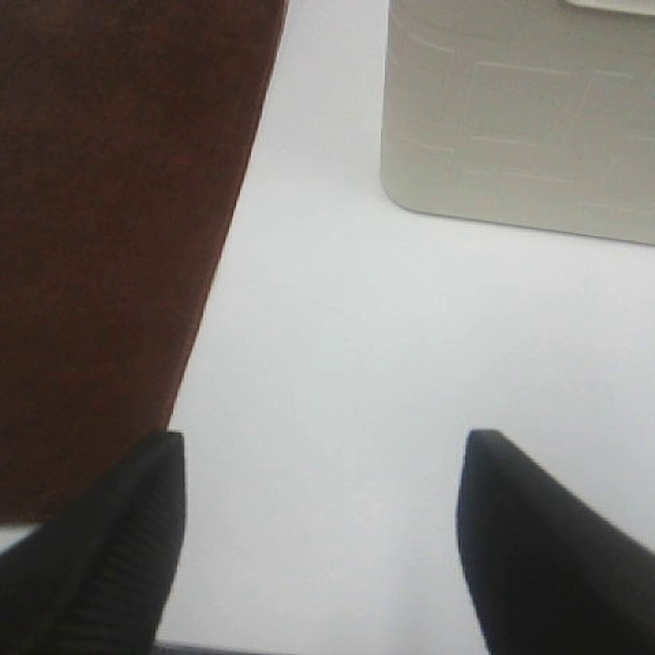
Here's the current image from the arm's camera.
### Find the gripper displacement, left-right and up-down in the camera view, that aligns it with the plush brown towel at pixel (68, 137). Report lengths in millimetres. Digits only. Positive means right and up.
-173, 8

